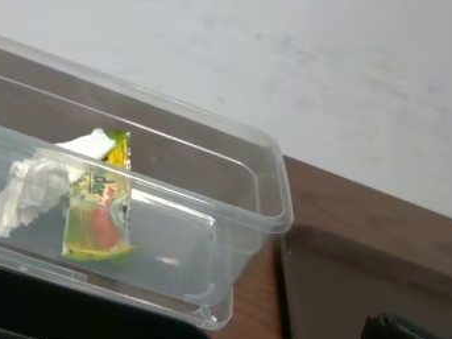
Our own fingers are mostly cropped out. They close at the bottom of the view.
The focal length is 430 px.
For the fingertips to be even with the white tissue, the arm must advance 17 cm.
The lateral move that lines the hand up with the white tissue is 8 cm to the left.
